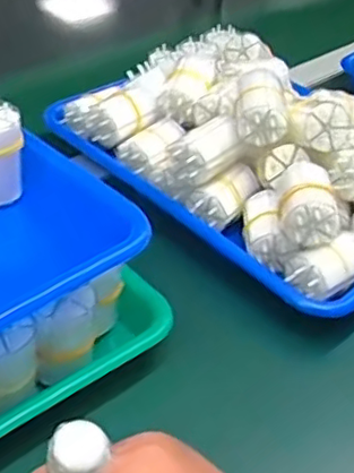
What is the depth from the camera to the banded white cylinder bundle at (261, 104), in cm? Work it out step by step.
Edge pixels: (261, 68), (261, 150)
True span parallel to the image plane ~ 6.3 cm
Apparent span = 150 - 68 = 82 px
Focal length ~ 700 px
Depth = focal length * true span / apparent span = 700 * 6.3 / 82 = 53.8 cm
